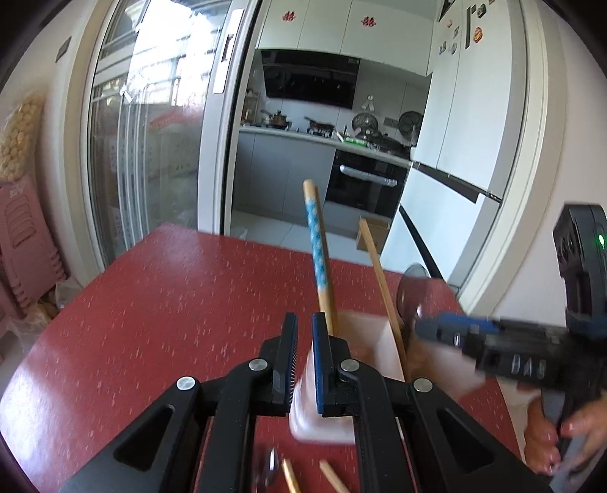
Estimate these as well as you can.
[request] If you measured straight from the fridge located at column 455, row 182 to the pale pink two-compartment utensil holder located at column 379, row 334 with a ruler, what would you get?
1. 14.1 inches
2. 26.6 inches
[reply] 2.
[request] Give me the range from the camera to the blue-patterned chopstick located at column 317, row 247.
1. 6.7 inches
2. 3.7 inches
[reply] 1.
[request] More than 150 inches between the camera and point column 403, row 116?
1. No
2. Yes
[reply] 1.
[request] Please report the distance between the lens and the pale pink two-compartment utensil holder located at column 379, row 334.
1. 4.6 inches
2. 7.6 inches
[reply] 2.
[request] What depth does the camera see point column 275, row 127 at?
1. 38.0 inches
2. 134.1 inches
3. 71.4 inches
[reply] 3.
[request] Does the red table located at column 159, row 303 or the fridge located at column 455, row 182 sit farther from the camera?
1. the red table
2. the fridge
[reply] 2.
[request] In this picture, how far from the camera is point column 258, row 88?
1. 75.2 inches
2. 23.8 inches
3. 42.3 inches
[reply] 1.
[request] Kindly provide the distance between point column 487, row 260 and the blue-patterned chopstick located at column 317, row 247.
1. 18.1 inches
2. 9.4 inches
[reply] 1.
